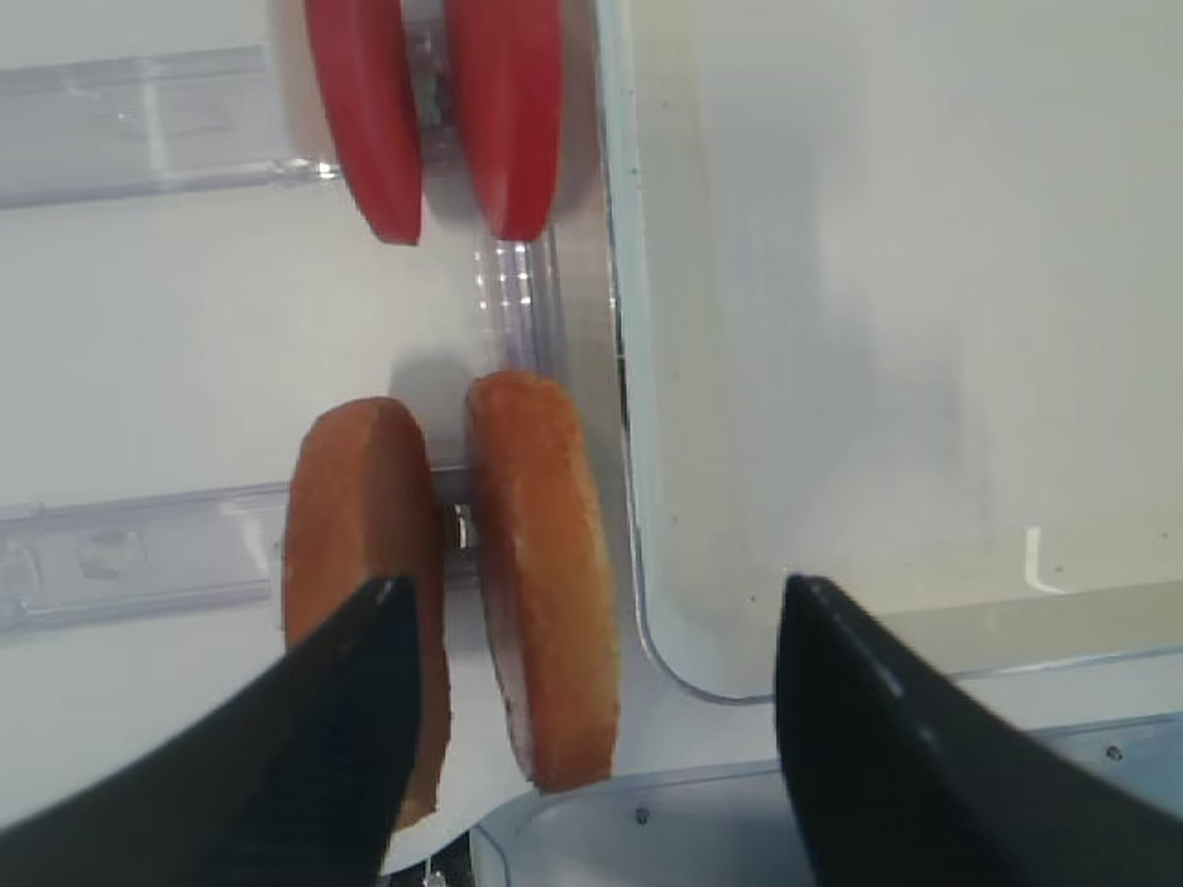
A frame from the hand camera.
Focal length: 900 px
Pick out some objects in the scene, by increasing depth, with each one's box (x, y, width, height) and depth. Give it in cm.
- red curved block: [447, 0, 115, 240]; 16.3 cm
- orange brown curved block: [468, 371, 151, 420]; 16.6 cm
- red curved block: [305, 0, 118, 244]; 16.7 cm
- orange brown curved block: [283, 397, 168, 431]; 17.2 cm
- clear plastic strip: [0, 46, 325, 163]; 23.9 cm
- white plastic tray: [0, 0, 562, 865]; 24.9 cm
- clear plastic strip: [475, 229, 89, 150]; 25.0 cm
- white plastic tray: [601, 0, 582, 700]; 25.8 cm
- clear plastic strip: [0, 469, 475, 169]; 25.9 cm
- white plastic tray: [473, 717, 710, 170]; 53.1 cm

